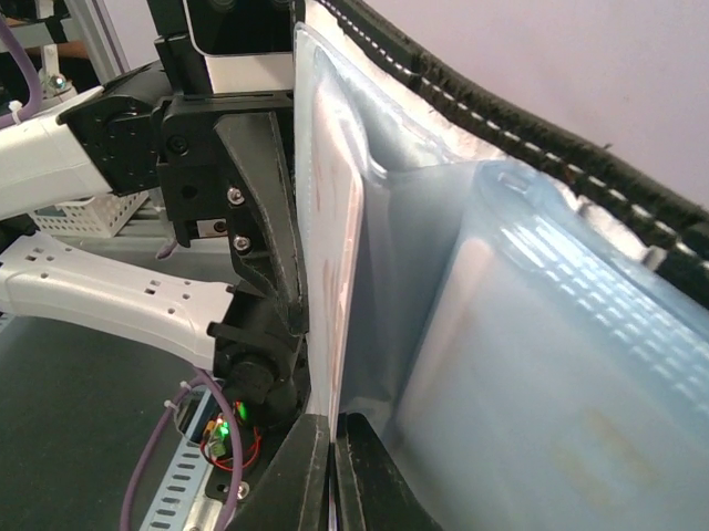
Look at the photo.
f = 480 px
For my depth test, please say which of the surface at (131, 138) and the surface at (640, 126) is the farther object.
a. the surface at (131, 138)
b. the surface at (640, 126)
b
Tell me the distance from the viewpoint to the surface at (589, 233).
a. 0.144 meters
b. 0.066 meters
b
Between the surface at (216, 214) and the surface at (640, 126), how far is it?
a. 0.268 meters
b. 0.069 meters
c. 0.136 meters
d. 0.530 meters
d
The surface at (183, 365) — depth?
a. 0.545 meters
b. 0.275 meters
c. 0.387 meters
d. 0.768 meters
a
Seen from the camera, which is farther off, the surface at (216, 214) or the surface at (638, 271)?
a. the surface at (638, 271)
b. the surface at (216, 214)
b
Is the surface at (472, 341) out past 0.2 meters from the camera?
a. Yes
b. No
b
